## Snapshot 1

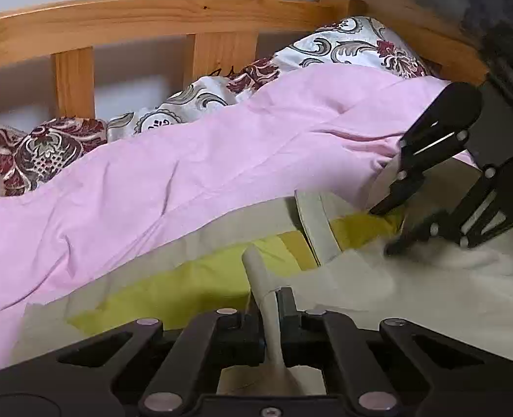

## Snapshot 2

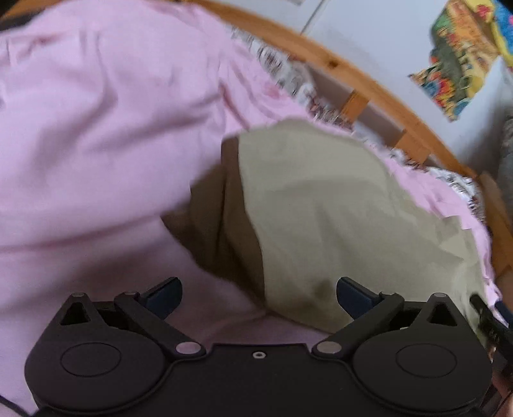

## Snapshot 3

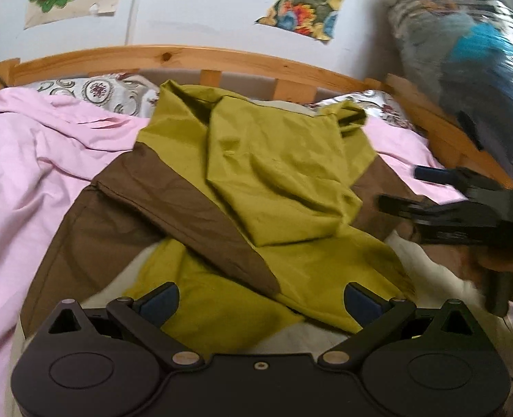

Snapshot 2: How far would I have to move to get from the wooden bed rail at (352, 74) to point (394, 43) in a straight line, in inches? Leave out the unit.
7.1
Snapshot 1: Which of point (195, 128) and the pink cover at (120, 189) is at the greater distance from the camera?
point (195, 128)
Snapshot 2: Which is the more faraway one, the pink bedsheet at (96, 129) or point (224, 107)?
point (224, 107)
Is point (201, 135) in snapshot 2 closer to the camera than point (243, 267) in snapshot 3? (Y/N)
N
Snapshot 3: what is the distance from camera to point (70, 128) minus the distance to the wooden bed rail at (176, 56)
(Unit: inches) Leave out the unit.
-6.8
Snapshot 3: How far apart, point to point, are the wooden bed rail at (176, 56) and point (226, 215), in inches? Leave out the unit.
15.4
